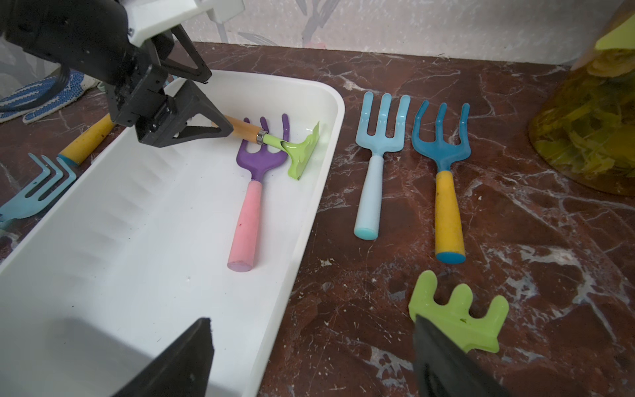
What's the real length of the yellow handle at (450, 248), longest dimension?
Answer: 10.1 centimeters
